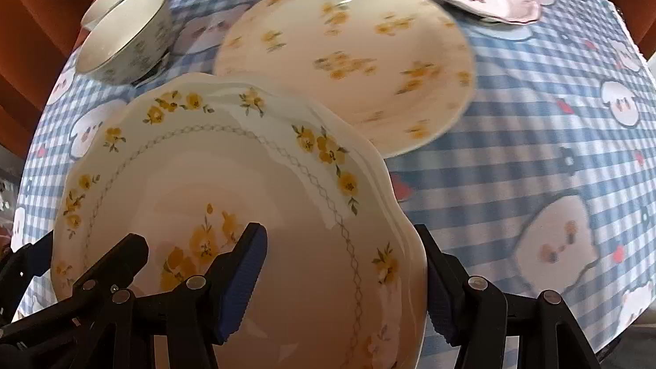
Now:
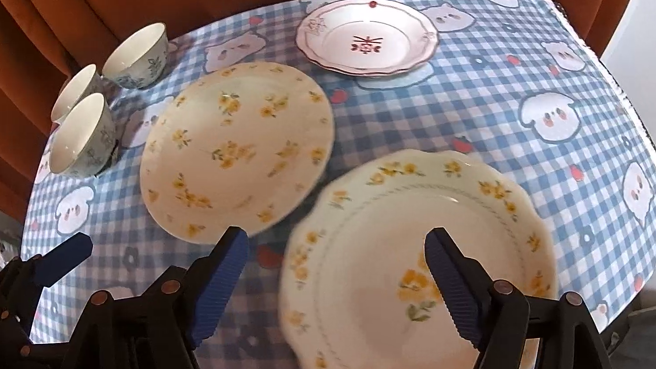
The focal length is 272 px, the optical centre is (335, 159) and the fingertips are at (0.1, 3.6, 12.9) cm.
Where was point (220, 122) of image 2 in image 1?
[324, 31]
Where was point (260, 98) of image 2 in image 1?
[375, 15]
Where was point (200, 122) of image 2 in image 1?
[297, 27]
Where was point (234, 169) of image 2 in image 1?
[348, 81]
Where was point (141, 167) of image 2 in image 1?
[216, 66]
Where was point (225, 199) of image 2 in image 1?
[344, 111]
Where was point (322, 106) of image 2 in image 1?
[456, 33]
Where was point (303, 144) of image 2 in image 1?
[445, 65]
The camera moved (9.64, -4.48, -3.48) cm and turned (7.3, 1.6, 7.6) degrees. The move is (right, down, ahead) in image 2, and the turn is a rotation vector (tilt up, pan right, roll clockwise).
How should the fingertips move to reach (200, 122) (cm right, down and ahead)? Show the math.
Same point in image 1: (297, 27)
Lens distortion: too large to triangulate
Depth by eye ≈ 27.9 cm
Right of the camera ≈ -15.2 cm
Down from the camera ≈ -4.2 cm
Offset = (right, down, depth) − fingertips = (-15.2, -4.2, 27.9) − (0.1, 3.6, 12.9) = (-15.3, -7.8, 15.0) cm
Between the fingers? no
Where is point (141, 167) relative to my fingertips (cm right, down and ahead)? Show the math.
Same point in image 1: (216, 66)
Lens distortion: too large to triangulate
Depth by eye ≈ 23.3 cm
Right of the camera ≈ -20.4 cm
Down from the camera ≈ 0.8 cm
Offset = (right, down, depth) − fingertips = (-20.4, 0.8, 23.3) − (0.1, 3.6, 12.9) = (-20.5, -2.8, 10.4) cm
Between the fingers? no
